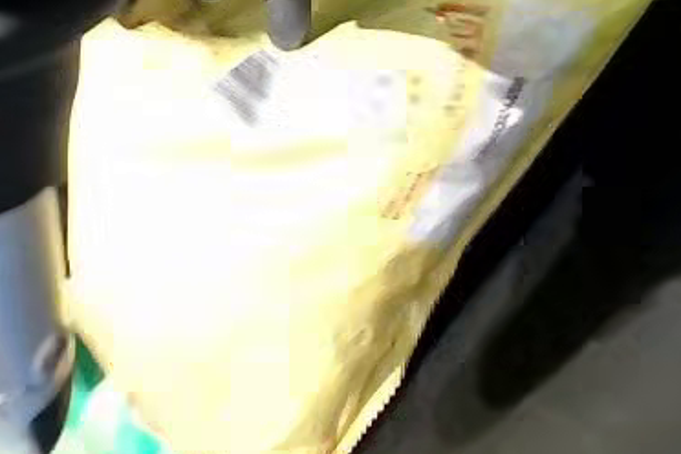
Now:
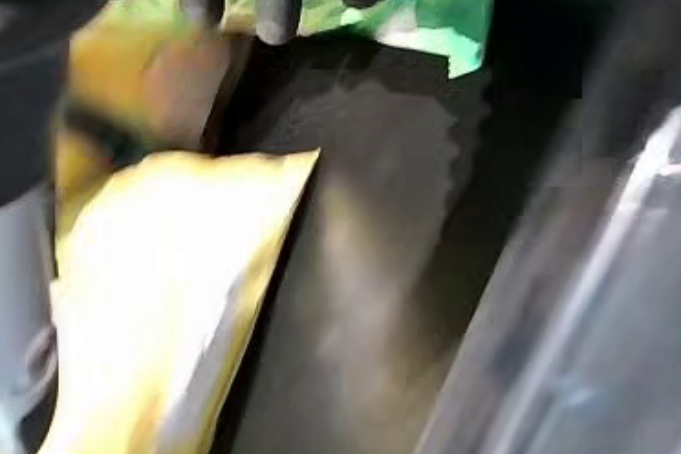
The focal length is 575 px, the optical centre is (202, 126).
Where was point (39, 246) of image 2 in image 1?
on the gripper
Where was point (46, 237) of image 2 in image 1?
on the gripper
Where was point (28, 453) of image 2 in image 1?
on the gripper
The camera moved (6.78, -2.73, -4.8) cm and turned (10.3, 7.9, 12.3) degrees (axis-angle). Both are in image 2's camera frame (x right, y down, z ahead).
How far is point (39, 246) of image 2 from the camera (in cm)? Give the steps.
Same point in image 1: it moves with the camera, so can't triangulate
Depth by eye ≈ 7.1 cm
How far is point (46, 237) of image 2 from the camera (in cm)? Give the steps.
Same point in image 1: it moves with the camera, so can't triangulate
Depth by eye ≈ 7.2 cm
